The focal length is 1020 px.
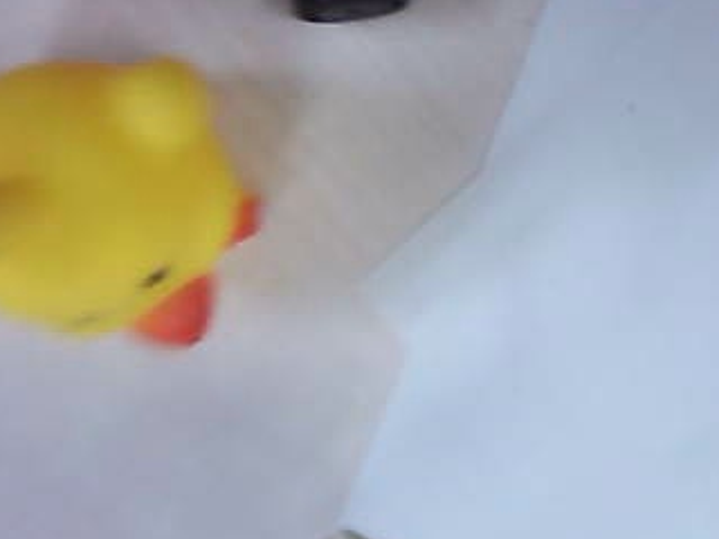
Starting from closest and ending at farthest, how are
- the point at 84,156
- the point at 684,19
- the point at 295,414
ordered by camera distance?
the point at 84,156
the point at 684,19
the point at 295,414

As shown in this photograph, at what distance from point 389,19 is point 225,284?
0.170 feet

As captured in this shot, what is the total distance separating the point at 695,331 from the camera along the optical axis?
0.165m

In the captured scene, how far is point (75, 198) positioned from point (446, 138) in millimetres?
63

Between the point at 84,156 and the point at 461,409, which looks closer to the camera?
the point at 84,156

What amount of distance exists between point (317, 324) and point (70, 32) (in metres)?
0.061

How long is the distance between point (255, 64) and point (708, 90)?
0.074 m

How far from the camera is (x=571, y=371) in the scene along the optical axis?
17.0cm

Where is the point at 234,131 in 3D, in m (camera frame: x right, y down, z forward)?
(-0.020, -0.023, 0.175)

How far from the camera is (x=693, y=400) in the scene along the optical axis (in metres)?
0.167

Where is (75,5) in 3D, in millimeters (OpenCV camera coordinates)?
(-45, -42, 176)

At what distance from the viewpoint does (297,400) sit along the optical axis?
0.179 meters

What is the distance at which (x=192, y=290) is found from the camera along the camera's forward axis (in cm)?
14.9

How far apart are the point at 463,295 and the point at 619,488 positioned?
43mm

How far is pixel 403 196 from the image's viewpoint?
0.562 feet

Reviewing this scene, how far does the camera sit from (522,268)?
0.555 feet

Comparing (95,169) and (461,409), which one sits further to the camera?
(461,409)

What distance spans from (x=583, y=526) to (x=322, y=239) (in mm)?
67

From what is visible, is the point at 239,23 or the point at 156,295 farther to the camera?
the point at 239,23

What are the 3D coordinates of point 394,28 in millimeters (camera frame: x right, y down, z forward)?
(6, -39, 168)

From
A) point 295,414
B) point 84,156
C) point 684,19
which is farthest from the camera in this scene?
point 295,414

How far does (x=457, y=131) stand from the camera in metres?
0.168

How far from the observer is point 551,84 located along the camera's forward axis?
6.47 inches
